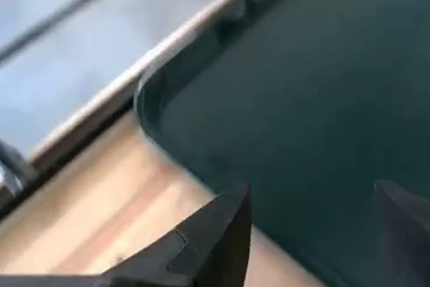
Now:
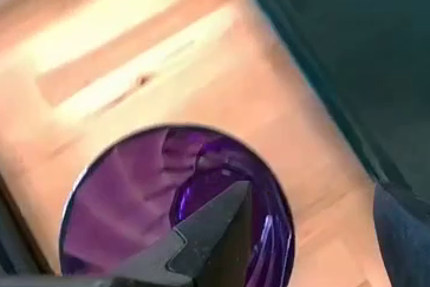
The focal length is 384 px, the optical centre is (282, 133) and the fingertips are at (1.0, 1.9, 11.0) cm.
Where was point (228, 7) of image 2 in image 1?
[173, 186]
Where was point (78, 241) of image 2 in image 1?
out of view
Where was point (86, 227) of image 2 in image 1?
out of view
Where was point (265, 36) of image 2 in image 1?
[205, 197]
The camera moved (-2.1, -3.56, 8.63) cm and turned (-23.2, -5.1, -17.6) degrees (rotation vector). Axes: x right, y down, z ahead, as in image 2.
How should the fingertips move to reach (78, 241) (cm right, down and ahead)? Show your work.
Same point in image 1: out of view, so can't triangulate
Depth by eye ≈ 14.6 cm
Right of the camera = (x - centre x) × depth / focal length = (78 - 282) × 14.6 / 384 = -7.8 cm
Down from the camera = (y - centre y) × depth / focal length = (241 - 133) × 14.6 / 384 = 4.1 cm
Offset = (right, down, depth) - fingertips = (-7.8, 4.1, 14.6) - (1.0, 1.9, 11.0) = (-8.8, 2.2, 3.6) cm
Between the fingers? no
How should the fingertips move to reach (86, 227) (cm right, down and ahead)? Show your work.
Same point in image 1: out of view, so can't triangulate
Depth by eye ≈ 14.7 cm
Right of the camera = (x - centre x) × depth / focal length = (86 - 282) × 14.7 / 384 = -7.5 cm
Down from the camera = (y - centre y) × depth / focal length = (227 - 133) × 14.7 / 384 = 3.6 cm
Offset = (right, down, depth) - fingertips = (-7.5, 3.6, 14.7) - (1.0, 1.9, 11.0) = (-8.5, 1.7, 3.7) cm
Between the fingers? no
